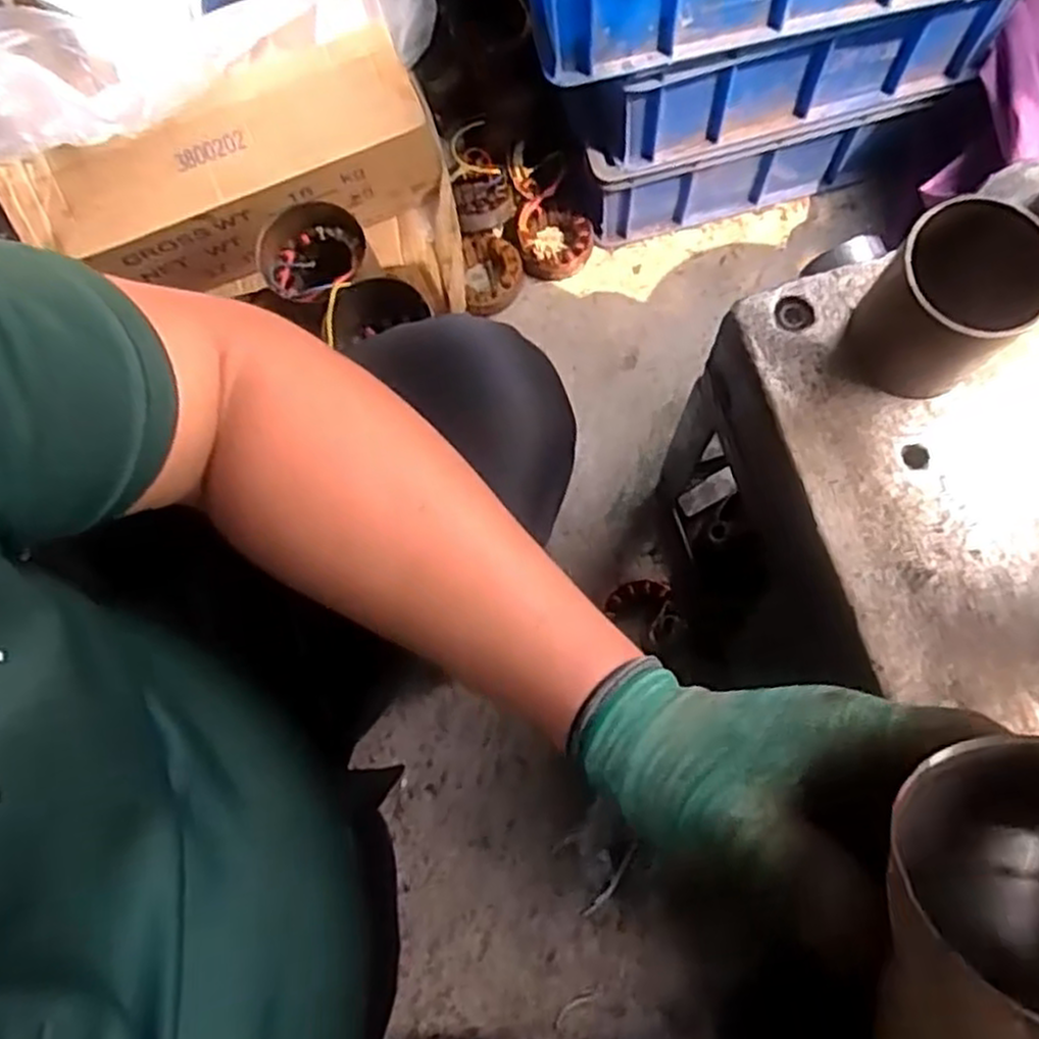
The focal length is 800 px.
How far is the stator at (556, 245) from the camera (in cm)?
92.1
